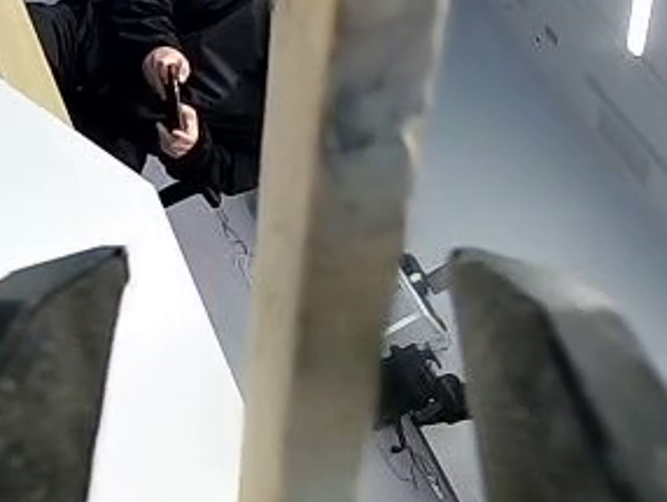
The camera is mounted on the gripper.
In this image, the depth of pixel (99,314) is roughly 3.3 inches.
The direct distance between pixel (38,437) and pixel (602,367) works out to 2.1 inches.
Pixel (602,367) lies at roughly 2.7 inches from the camera.
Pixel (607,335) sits 2.9 inches from the camera.
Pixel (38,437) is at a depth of 2.8 inches.
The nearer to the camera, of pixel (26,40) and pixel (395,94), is pixel (395,94).
